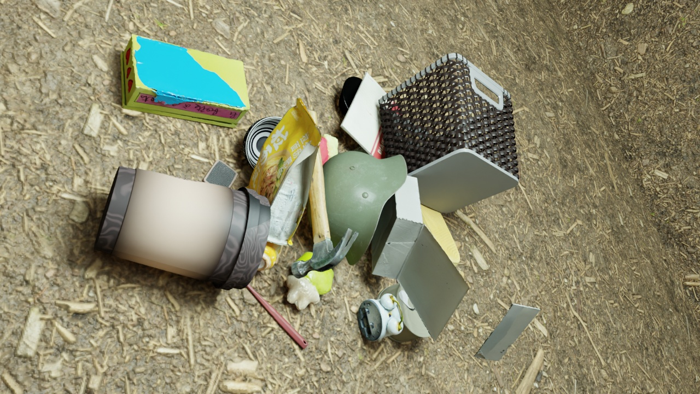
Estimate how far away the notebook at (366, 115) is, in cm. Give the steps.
Edges: (368, 73), (365, 150)
Real span parallel to the image plane ≈ 19.2 cm
Span in the image = sqrt((368 - 365)^2 + (150 - 73)^2) = 77 px
Focal length ≈ 500 px
Distance from the camera = focal length * real span / span in the image = 500 * 19.2 / 77 = 124.7 cm
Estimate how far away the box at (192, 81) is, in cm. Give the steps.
Edges: (120, 72), (248, 95)
Real span parallel to the image plane ≈ 24.5 cm
Span in the image = sqrt((248 - 120)^2 + (95 - 72)^2) = 130 px
Distance from the camera = focal length * real span / span in the image = 500 * 24.5 / 130 = 94.2 cm
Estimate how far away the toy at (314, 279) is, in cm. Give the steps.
Edges: (332, 269), (298, 310)
Real span parallel to the image plane ≈ 10.2 cm
Span in the image = sqrt((332 - 298)^2 + (310 - 269)^2) = 53 px
Distance from the camera = focal length * real span / span in the image = 500 * 10.2 / 53 = 96.2 cm
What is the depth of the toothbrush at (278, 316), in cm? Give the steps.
Edges: (247, 285), (306, 347)
Real span parallel to the image plane ≈ 15.5 cm
Span in the image = sqrt((306 - 247)^2 + (347 - 285)^2) = 86 px
Distance from the camera = focal length * real span / span in the image = 500 * 15.5 / 86 = 90.1 cm
